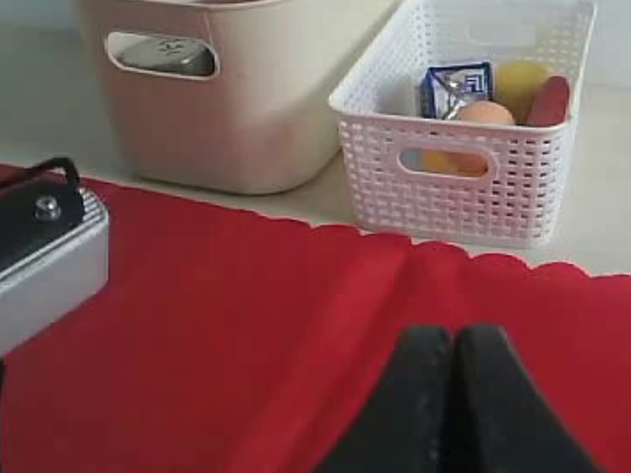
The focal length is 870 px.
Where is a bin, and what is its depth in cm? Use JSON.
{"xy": [240, 91], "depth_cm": 54.6}
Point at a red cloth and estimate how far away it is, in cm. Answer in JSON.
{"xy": [592, 376], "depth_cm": 43.5}
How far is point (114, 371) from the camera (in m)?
0.448
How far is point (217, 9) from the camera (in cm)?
51.3
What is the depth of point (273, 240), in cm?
54.4
